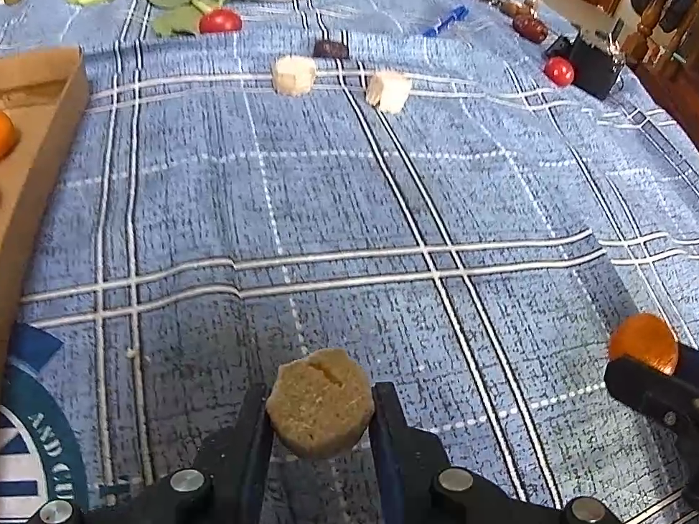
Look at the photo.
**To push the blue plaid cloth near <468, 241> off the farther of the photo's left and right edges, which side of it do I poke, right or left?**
right

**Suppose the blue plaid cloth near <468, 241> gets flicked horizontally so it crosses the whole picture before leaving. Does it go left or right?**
left

